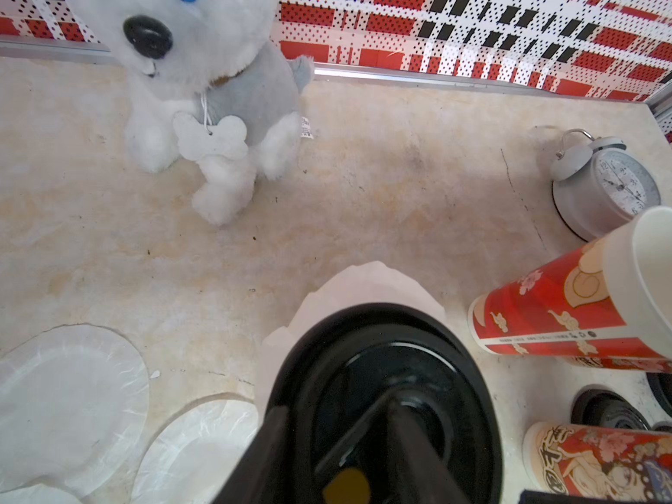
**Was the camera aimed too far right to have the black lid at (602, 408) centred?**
No.

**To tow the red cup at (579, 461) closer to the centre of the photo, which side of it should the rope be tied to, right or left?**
Left.

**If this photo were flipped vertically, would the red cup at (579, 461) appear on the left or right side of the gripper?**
Right.

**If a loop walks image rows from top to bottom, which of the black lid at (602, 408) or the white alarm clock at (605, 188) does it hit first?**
The white alarm clock.

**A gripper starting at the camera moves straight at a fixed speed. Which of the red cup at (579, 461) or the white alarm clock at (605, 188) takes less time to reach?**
The red cup.

